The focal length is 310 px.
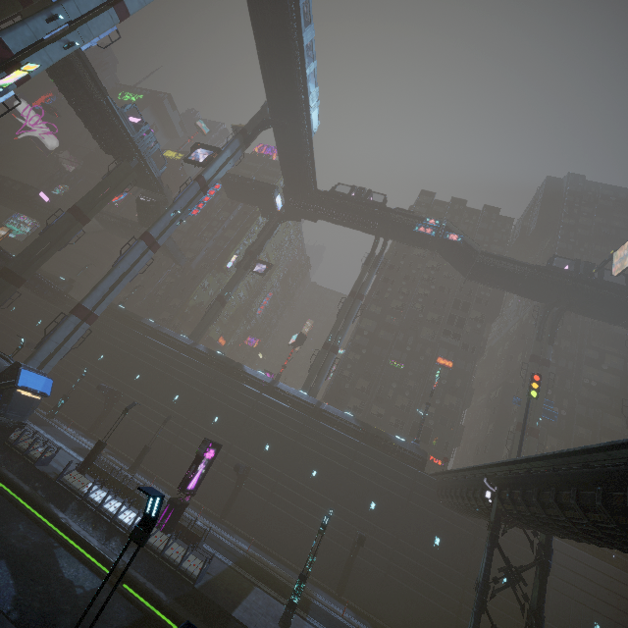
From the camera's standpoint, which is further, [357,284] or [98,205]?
[357,284]

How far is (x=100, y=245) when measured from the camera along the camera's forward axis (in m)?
66.1

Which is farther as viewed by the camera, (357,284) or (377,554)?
(357,284)

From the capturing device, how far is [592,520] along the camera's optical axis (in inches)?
435

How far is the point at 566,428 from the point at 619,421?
22.8ft

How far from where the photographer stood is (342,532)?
2878cm

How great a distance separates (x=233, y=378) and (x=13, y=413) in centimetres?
1981

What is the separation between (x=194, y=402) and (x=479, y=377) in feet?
178

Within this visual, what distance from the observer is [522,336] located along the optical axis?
54.1 meters

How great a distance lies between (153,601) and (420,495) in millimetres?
23282

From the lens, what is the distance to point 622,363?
146ft

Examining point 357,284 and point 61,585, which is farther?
point 357,284

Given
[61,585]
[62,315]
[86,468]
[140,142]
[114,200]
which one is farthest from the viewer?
[114,200]

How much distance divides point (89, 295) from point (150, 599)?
23.3 meters

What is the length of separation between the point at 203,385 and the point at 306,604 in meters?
22.8

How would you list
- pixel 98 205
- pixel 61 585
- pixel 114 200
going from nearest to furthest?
pixel 61 585, pixel 98 205, pixel 114 200

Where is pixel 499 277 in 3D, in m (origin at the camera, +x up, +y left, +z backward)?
(4.77, -24.09, -40.69)

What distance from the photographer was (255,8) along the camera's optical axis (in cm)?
3064

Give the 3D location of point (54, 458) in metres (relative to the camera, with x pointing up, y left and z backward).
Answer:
(-10.34, 18.53, -22.42)

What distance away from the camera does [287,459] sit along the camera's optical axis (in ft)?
105

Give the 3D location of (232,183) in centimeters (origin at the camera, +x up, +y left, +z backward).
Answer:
(2250, 1418, -5434)

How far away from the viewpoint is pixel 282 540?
94.8 ft

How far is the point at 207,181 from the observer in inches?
1417
